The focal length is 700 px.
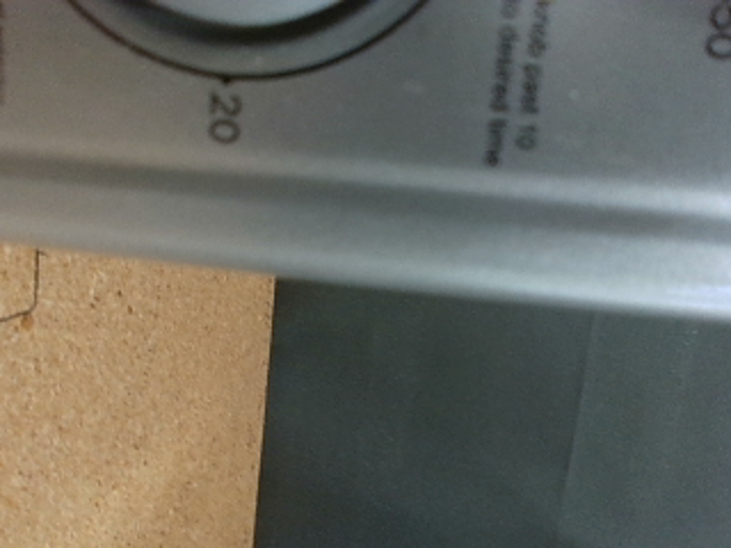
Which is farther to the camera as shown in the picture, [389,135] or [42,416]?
[42,416]

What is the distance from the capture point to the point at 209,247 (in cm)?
6.3

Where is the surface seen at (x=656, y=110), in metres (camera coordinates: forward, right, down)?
(0.058, 0.023, -0.013)

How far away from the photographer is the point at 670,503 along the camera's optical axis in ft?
1.334

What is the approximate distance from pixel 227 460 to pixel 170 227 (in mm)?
362

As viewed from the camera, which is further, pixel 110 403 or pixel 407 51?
pixel 110 403

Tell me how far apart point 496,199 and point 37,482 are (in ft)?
0.734

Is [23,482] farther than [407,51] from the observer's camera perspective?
Yes

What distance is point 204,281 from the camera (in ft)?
1.100

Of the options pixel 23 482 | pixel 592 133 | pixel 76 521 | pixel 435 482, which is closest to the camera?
pixel 592 133

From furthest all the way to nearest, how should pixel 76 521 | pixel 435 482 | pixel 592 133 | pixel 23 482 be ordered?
pixel 435 482 → pixel 76 521 → pixel 23 482 → pixel 592 133

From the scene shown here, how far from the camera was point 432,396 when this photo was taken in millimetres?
427

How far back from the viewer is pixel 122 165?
0.207 ft

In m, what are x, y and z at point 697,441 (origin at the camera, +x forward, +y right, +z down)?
(0.396, 0.181, 0.096)

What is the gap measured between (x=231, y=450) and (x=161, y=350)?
0.125m

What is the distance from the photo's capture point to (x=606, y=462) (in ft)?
1.345

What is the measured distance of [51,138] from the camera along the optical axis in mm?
63

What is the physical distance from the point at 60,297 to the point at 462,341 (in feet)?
0.801

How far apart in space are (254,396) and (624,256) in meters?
0.391

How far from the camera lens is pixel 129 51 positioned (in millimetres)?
61

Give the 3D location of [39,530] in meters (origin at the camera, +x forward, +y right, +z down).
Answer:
(0.236, -0.113, 0.087)

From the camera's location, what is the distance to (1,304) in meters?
0.204

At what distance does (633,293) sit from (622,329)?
1.158 ft
